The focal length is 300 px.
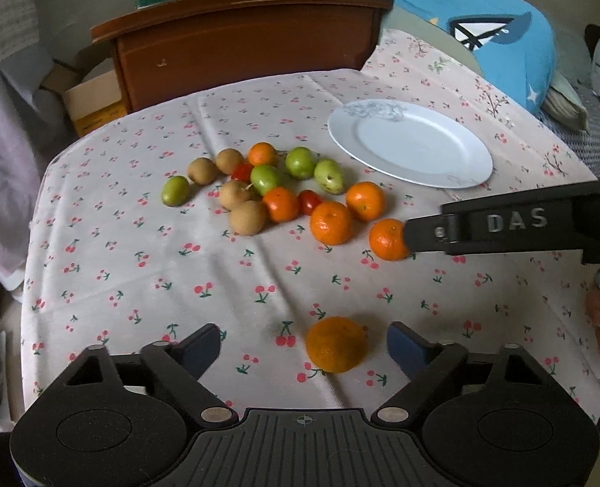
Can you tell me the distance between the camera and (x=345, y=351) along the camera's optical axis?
0.510 ft

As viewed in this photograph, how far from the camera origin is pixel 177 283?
8.36 inches

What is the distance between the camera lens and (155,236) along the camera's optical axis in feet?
0.80

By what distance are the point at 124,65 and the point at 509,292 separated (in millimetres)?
562

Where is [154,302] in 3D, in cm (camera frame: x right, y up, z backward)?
(-10.7, -4.3, -20.1)

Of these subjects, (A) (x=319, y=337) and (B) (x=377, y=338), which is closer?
(A) (x=319, y=337)

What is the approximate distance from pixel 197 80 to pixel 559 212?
50.1 cm

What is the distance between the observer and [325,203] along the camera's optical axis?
229 mm

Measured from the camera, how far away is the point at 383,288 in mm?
211

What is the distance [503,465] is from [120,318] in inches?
9.15

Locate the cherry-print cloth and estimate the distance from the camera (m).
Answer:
(143, 266), 0.222 m

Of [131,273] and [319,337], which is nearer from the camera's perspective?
[319,337]

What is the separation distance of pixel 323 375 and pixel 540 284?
21.0 centimetres

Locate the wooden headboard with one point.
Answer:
(240, 40)

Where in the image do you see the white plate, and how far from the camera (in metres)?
(409,145), 0.335 metres

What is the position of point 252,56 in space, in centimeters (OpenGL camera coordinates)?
(-8.0, 31.1, -42.7)

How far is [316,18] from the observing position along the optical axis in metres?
0.41

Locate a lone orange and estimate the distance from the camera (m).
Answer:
[336, 349], 0.155 m

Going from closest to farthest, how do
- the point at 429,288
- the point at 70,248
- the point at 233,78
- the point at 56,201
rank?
the point at 429,288 < the point at 70,248 < the point at 56,201 < the point at 233,78

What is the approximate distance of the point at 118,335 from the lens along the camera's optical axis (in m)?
0.18

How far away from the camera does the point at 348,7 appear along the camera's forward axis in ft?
1.32
